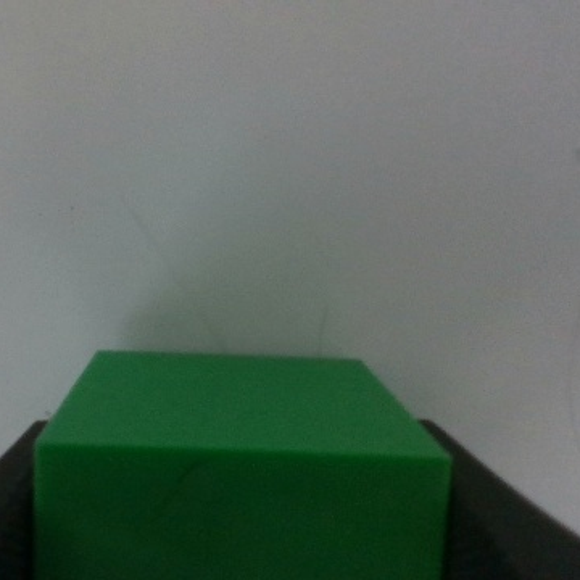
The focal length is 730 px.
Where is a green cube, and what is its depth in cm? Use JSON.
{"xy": [236, 468], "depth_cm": 9.4}
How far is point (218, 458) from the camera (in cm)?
9.4
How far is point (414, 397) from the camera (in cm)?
14.6
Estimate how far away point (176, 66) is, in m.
0.137
